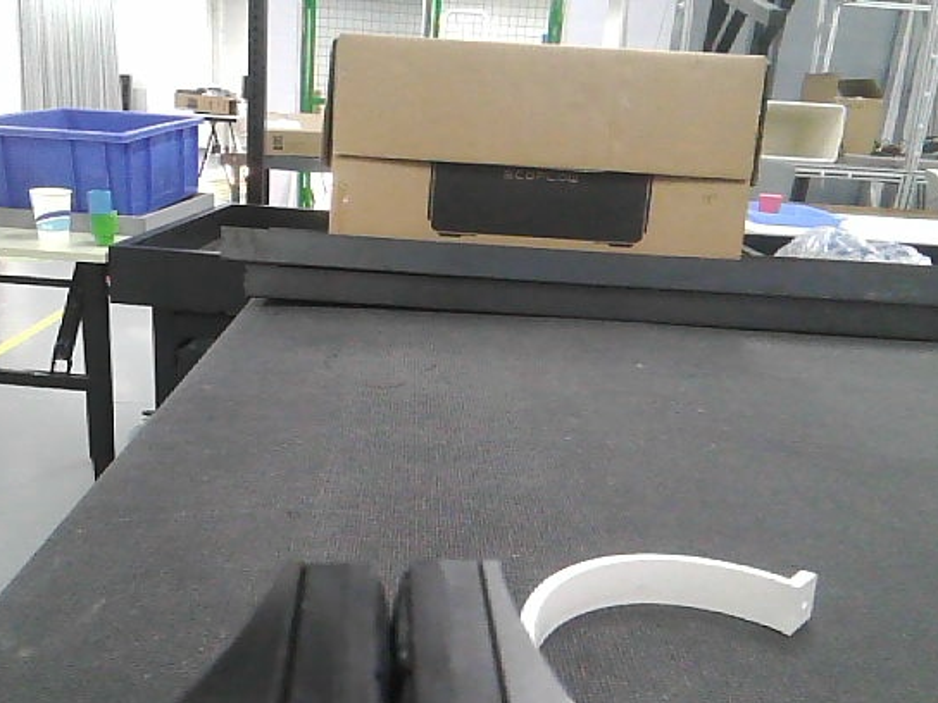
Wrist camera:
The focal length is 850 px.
Lengthwise, the box near (x=533, y=138) comes in at around nineteen inches.
The real width of the box near (x=533, y=138) is roughly eight inches.
The estimated distance from the pipe near (x=671, y=579) to the blue bin near (x=85, y=155) is fifty-three inches.
Comparing how far the pipe near (x=671, y=579) and the box near (x=533, y=138) are from the camera, the farther is the box.
